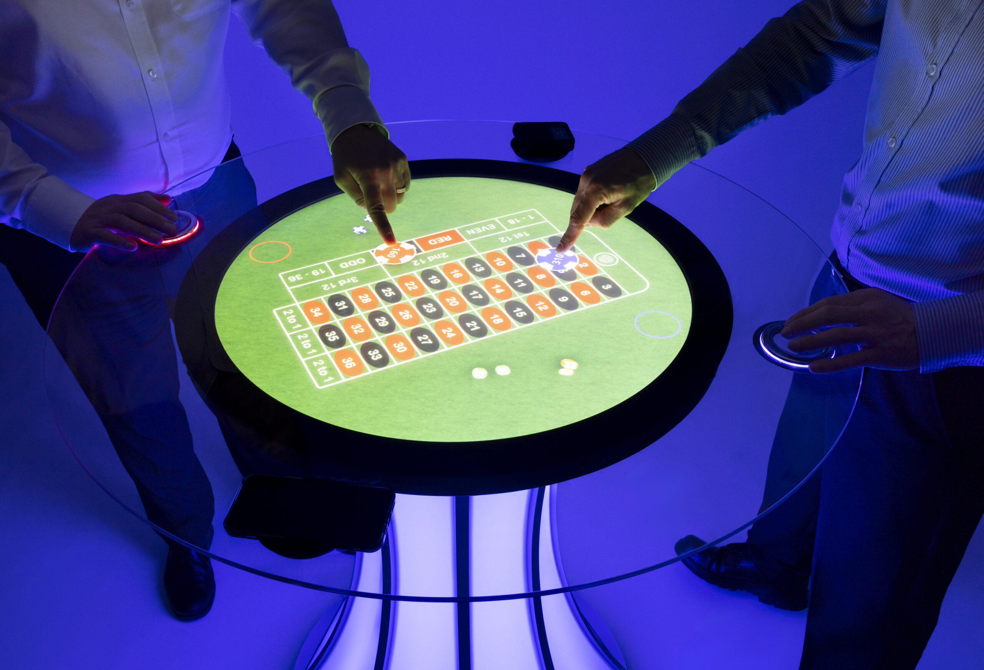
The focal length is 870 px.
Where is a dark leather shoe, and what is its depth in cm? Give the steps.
Location: (746, 573)
Endpoints: (674, 545), (809, 597)
Apparent span = √((809 − 674)² + (597 − 545)²) = 145 px
Actual span ≈ 26.2 cm
Distance = focal length × actual span / apparent span = 870 × 26.2 / 145 = 157.2 cm
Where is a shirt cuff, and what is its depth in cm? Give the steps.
Location: (666, 146)
Endpoints: (645, 163), (690, 128)
Apparent span = √((690 − 645)² + (163 − 128)²) = 57 px
Actual span ≈ 8.5 cm
Distance = focal length × actual span / apparent span = 870 × 8.5 / 57 = 129.7 cm
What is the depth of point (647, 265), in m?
1.247
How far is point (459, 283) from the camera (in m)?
1.191
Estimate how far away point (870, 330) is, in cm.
101.4
